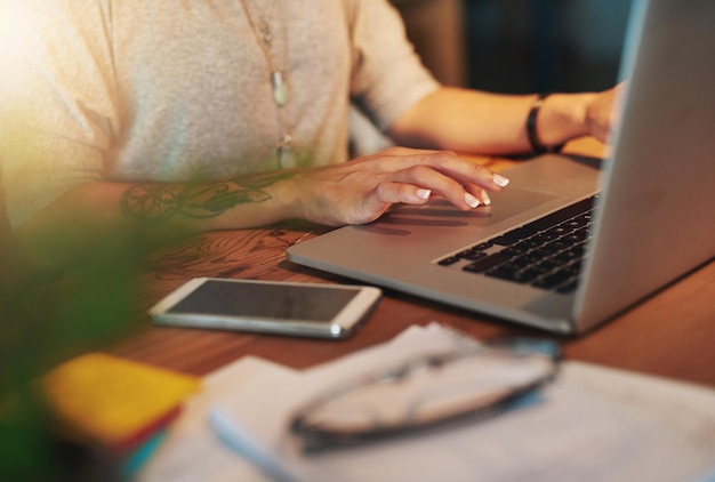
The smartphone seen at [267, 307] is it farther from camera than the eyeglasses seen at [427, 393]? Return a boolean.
true
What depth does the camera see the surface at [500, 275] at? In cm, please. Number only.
76.9
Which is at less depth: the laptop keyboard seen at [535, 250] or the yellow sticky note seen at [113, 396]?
yellow sticky note
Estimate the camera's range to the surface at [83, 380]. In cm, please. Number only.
65.1
